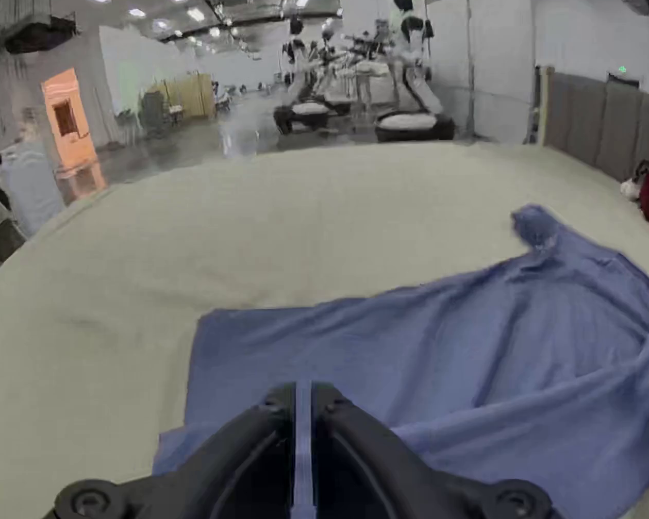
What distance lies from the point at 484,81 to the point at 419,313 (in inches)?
133.75

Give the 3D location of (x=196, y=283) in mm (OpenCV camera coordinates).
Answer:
(-173, 33, 370)

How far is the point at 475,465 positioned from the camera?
5.51 inches

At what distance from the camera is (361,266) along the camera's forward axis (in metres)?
0.38

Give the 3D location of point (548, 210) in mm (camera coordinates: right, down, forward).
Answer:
(474, -102, 499)

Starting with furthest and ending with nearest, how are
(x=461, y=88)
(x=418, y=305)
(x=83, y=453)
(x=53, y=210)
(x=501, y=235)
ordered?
(x=461, y=88), (x=53, y=210), (x=501, y=235), (x=418, y=305), (x=83, y=453)

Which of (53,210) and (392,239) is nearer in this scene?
(392,239)

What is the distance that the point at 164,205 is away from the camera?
641 millimetres

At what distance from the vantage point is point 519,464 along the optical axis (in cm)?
13.3

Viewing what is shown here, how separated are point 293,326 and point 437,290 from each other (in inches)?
6.52

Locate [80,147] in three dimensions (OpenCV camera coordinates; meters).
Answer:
(-5.632, -2.642, 4.910)

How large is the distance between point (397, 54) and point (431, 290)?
2.34 m

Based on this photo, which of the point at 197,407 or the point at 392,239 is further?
the point at 392,239

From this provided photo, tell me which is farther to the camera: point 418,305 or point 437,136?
point 437,136

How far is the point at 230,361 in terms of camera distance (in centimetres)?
26.1

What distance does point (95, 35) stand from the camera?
143.53 inches

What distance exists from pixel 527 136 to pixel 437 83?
1.77 meters

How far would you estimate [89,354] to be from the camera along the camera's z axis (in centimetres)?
26.2

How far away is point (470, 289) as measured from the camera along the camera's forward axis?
321 millimetres

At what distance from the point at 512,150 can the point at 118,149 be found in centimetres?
698.5

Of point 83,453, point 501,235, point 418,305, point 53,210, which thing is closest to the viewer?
point 83,453

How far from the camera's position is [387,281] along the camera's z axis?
352 millimetres

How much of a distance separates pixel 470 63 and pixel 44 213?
4.52 metres
